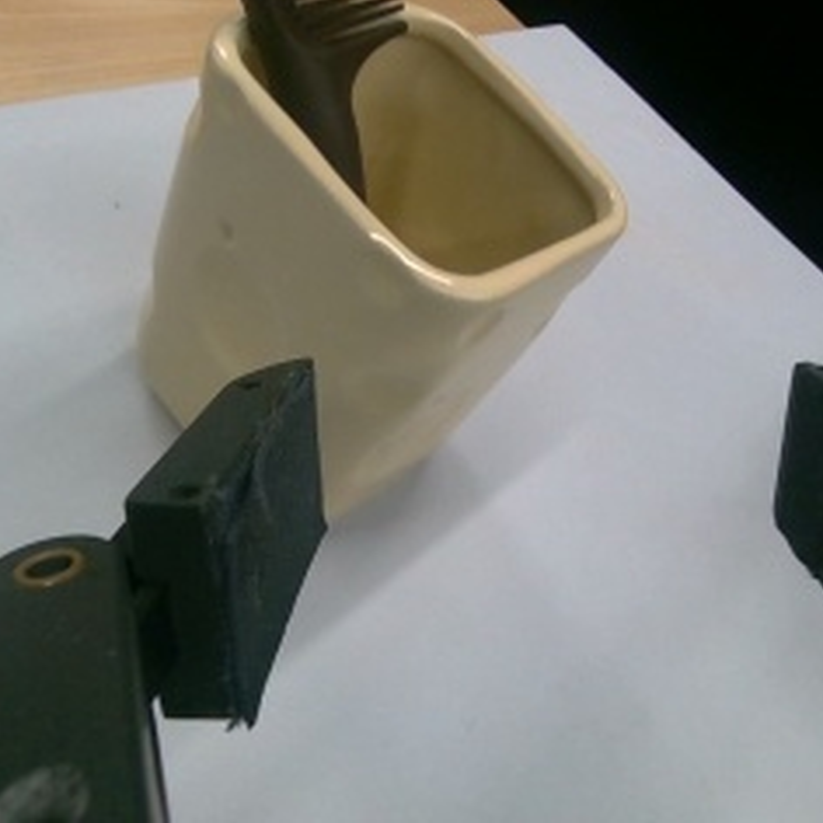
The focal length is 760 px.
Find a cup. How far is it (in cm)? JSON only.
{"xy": [406, 287], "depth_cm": 13.8}
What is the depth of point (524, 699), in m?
0.221
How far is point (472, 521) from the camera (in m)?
0.247
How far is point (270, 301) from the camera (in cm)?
16.1
